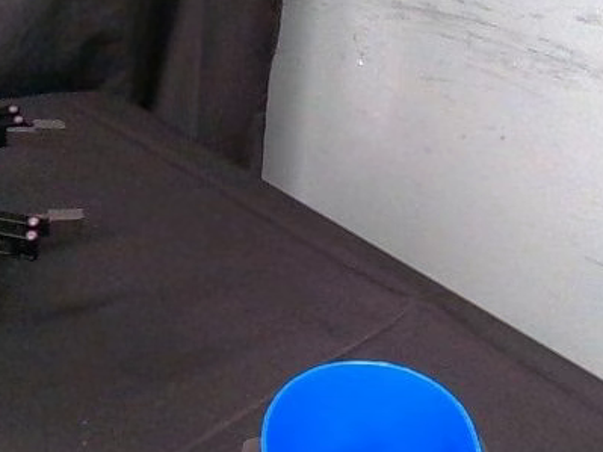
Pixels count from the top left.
The point at (34,274) is at a depth of forty-six centimetres.
The point at (375,300) is at a depth of forty-seven centimetres.
The point at (364,281) is at a depth of forty-nine centimetres.
The point at (67,32) is at a depth of seventy-six centimetres.
The point at (340,56) is at a depth of eighty-eight centimetres.
